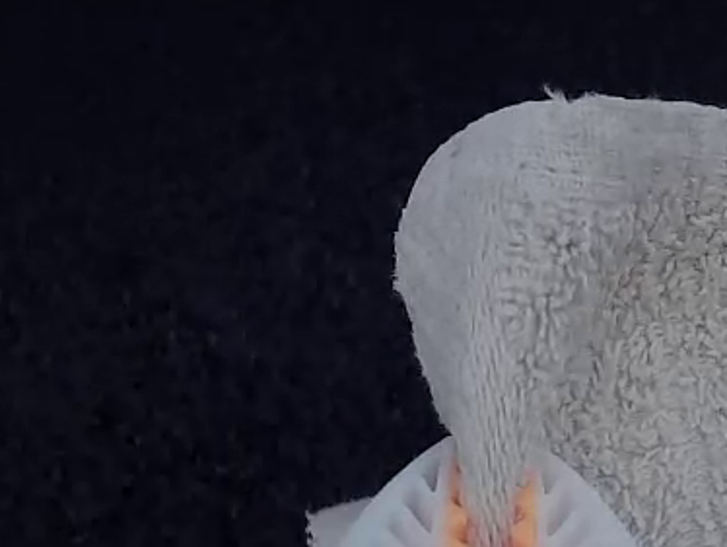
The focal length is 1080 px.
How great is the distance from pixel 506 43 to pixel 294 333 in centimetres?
8.4

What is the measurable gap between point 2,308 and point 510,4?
0.454ft

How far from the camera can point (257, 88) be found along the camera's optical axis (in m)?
0.245

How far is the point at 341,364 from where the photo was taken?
214 mm

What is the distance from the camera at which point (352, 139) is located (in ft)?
0.774

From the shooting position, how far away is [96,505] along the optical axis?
0.208 metres

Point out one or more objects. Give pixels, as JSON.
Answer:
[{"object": "towel", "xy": [698, 291]}]

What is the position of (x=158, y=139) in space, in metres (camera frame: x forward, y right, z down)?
(0.243, -0.048, -0.031)

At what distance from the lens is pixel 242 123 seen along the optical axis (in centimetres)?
24.2

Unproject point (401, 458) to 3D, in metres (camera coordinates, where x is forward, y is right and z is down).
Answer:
(0.205, 0.007, 0.036)

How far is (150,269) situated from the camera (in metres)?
0.229

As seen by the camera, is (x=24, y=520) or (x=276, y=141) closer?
(x=24, y=520)

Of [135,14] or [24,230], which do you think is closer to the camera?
[24,230]

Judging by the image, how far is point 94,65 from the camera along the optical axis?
25.5 centimetres

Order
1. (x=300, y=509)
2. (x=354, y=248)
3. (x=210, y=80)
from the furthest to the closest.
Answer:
(x=210, y=80), (x=354, y=248), (x=300, y=509)

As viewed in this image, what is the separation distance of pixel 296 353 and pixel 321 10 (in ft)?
0.286

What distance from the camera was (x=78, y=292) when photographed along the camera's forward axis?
229 millimetres

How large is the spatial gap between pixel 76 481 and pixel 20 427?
0.019 meters
